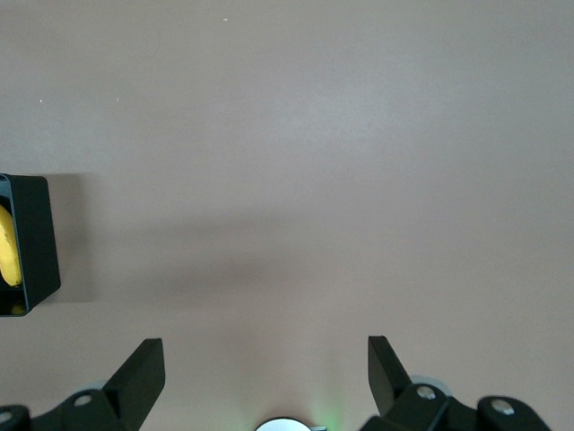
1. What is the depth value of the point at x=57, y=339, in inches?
27.5 inches
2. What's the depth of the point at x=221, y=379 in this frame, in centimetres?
71.1 centimetres
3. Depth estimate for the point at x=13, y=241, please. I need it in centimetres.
57.7 centimetres
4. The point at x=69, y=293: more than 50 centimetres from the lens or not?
yes
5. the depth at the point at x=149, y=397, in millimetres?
134 millimetres
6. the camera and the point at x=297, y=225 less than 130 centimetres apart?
yes
